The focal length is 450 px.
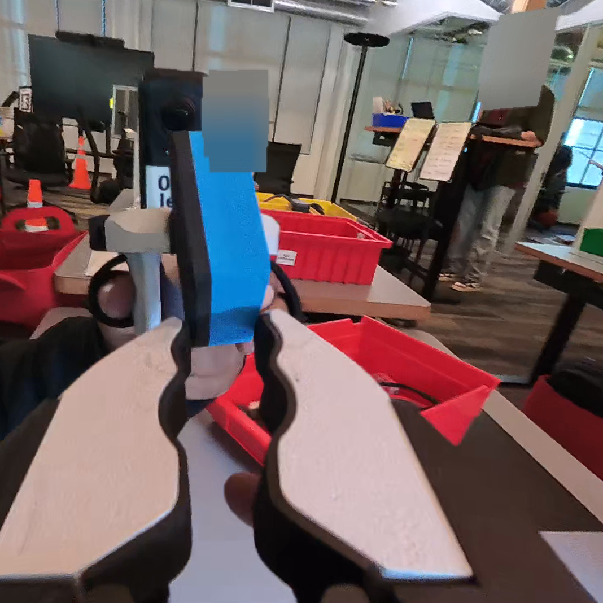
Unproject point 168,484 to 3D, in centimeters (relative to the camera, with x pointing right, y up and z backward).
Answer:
(-2.3, -3.1, -7.0)

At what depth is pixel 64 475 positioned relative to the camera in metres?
0.068

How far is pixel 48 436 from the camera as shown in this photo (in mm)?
76

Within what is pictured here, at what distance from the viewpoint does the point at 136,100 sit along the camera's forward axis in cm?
282.5

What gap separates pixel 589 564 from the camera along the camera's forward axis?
46.5 centimetres

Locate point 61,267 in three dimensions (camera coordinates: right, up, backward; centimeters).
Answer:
(-47.2, 6.2, -82.6)

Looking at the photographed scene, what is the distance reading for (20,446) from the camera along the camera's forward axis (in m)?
0.073

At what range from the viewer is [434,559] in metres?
0.065

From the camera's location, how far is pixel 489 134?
3370mm

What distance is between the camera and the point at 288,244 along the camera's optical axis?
38.65 inches

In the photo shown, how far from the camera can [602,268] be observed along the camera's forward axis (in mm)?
2018

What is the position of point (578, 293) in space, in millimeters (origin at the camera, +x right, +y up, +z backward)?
(1116, 2, -2151)
